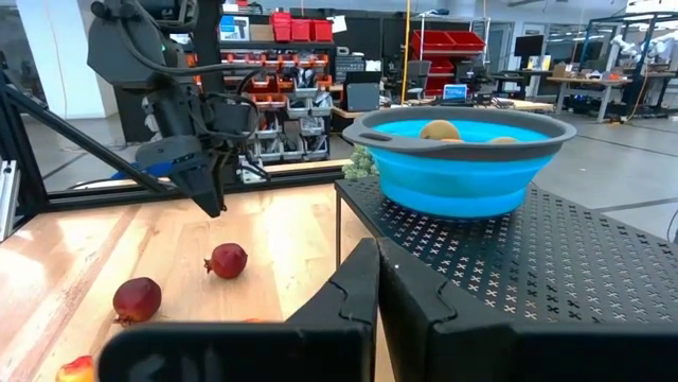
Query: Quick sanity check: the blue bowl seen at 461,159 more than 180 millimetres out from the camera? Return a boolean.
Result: True
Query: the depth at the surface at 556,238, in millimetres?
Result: 285 millimetres.
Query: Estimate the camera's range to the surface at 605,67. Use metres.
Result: 5.052 metres.
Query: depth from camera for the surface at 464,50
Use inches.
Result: 178.6 inches.
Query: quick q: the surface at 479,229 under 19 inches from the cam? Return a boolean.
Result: True
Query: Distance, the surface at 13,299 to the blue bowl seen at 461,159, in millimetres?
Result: 545 millimetres.
